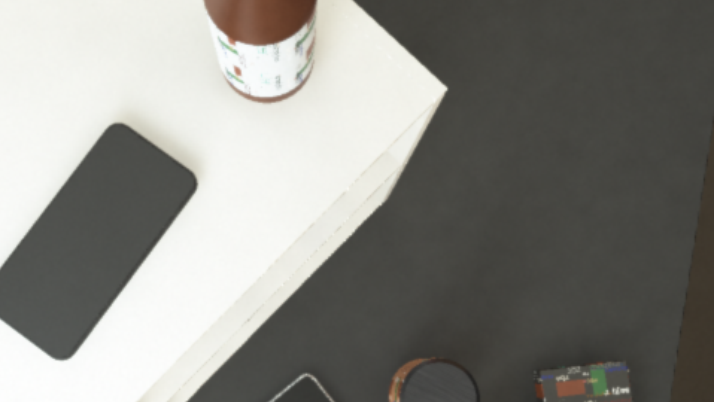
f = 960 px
Checking the can at (434, 398) against the surface at (179, 174), the one with less depth is the surface at (179, 174).
The box at (585, 401) appears at a camera distance of 97.0 centimeters.
The surface at (348, 291) lies at roughly 100.2 centimeters from the camera.
Along the camera's viewing axis, the surface at (11, 186) is 59.1 centimeters out.
Seen from the camera, the surface at (368, 66) lies at a depth of 61.8 centimeters.
